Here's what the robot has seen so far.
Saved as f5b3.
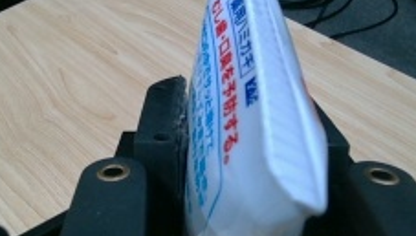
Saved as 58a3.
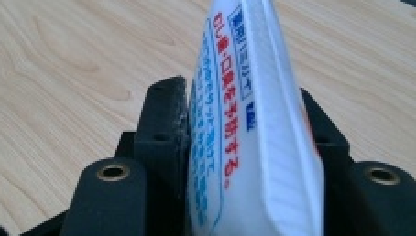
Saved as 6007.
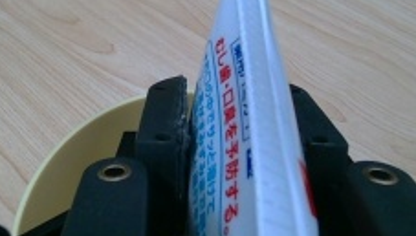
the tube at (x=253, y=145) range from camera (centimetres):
6.7
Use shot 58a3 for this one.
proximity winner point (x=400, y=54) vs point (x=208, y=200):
point (x=208, y=200)
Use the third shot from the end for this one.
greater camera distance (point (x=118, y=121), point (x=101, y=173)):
point (x=118, y=121)
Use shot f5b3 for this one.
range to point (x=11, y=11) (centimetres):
48.4
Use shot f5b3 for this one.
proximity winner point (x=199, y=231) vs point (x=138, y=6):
point (x=199, y=231)
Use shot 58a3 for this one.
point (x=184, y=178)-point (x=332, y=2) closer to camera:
point (x=184, y=178)
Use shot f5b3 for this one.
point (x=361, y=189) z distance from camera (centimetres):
7.2
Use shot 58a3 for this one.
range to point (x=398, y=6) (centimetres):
35.1
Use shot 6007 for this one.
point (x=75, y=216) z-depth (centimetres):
6.3
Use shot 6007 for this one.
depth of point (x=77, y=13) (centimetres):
28.8
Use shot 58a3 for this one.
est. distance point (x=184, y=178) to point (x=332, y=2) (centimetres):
31.5
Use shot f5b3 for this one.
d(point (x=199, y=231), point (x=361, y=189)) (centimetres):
3.1
